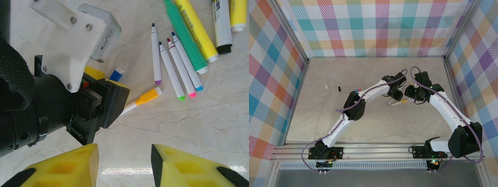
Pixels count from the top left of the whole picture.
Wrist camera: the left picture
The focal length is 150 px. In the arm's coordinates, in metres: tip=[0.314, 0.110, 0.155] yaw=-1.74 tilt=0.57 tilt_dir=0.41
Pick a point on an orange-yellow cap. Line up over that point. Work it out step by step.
Orange-yellow cap: at (146, 96)
Where the gripper would land: (156, 118)
Error right in the picture ≈ -0.014 m
Error up in the picture ≈ 0.032 m
Picture right, in the arm's axes = (cos(yaw), sin(yaw)) = (cos(-1.74), sin(-1.74)) = (-0.168, -0.986)
Picture up, in the arm's axes = (-sin(yaw), cos(yaw)) = (0.986, -0.168)
Move = error right × picture right + error up × picture up = -0.014 × (-0.168, -0.986) + 0.032 × (0.986, -0.168) = (0.034, 0.008) m
New position = tip + move = (0.314, 0.110) + (0.034, 0.008) = (0.348, 0.118) m
Length of the move = √(0.034² + 0.008²) = 0.035 m
Already lined up (within 0.02 m)? 0.035 ≥ 0.02, so no
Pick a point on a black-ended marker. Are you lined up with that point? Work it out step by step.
Black-ended marker: at (222, 27)
Where the gripper would land: (156, 118)
Error right in the picture ≈ 0.083 m
Error up in the picture ≈ 0.114 m
Picture right, in the arm's axes = (cos(yaw), sin(yaw)) = (cos(-1.74), sin(-1.74)) = (-0.168, -0.986)
Picture up, in the arm's axes = (-sin(yaw), cos(yaw)) = (0.986, -0.168)
Move = error right × picture right + error up × picture up = 0.083 × (-0.168, -0.986) + 0.114 × (0.986, -0.168) = (0.098, -0.101) m
New position = tip + move = (0.314, 0.110) + (0.098, -0.101) = (0.412, 0.009) m
Length of the move = √(0.098² + (-0.101)²) = 0.141 m
Lined up (within 0.02 m)? 0.141 ≥ 0.02, so no
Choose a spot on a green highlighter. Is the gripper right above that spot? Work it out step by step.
Green highlighter: at (186, 41)
Where the gripper would land: (156, 118)
Error right in the picture ≈ 0.043 m
Error up in the picture ≈ 0.103 m
Picture right, in the arm's axes = (cos(yaw), sin(yaw)) = (cos(-1.74), sin(-1.74)) = (-0.168, -0.986)
Picture up, in the arm's axes = (-sin(yaw), cos(yaw)) = (0.986, -0.168)
Move = error right × picture right + error up × picture up = 0.043 × (-0.168, -0.986) + 0.103 × (0.986, -0.168) = (0.094, -0.060) m
New position = tip + move = (0.314, 0.110) + (0.094, -0.060) = (0.408, 0.050) m
Length of the move = √(0.094² + (-0.060)²) = 0.112 m
Lined up (within 0.02 m)? 0.112 ≥ 0.02, so no
